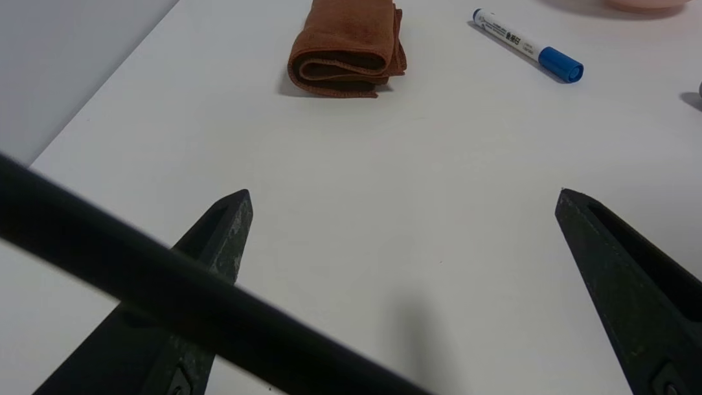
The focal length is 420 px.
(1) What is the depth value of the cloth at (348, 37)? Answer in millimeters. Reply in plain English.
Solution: Looking through the camera, the cloth at (348, 37) is about 325 mm away.
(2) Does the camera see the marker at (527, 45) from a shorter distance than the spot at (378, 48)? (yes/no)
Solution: no
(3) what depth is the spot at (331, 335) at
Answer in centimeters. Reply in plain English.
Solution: In this image, the depth of the spot at (331, 335) is roughly 19.2 cm.
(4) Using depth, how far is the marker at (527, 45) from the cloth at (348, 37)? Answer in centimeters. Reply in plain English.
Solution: Going straight from the marker at (527, 45) to the cloth at (348, 37) covers 16.4 cm.
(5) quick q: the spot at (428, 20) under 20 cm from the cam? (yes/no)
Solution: no
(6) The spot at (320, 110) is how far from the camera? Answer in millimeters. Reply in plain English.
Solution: Relative to the camera, the spot at (320, 110) sits at a depth of 333 mm.
